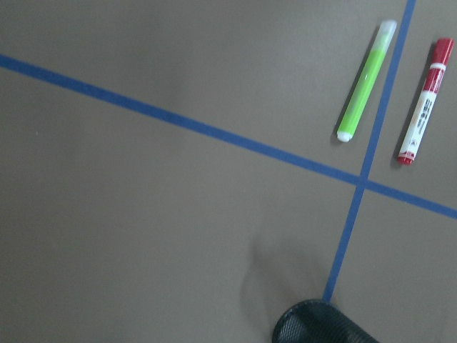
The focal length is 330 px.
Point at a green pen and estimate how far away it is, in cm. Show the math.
Location: (346, 130)
Opposite edges: (342, 141), (391, 20)
Apparent size = sqrt((391 - 342)**2 + (141 - 20)**2) = 131 px
Real size ~ 13.8 cm
Depth = focal length * real size / apparent size = 330 * 13.8 / 131 = 34.8 cm
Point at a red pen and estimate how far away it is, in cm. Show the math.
Location: (445, 44)
Opposite edges: (404, 163), (447, 37)
Apparent size = sqrt((447 - 404)**2 + (163 - 37)**2) = 133 px
Real size ~ 14.4 cm
Depth = focal length * real size / apparent size = 330 * 14.4 / 133 = 35.7 cm
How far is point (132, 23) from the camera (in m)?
0.289
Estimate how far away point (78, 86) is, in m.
0.281
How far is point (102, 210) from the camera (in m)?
0.288
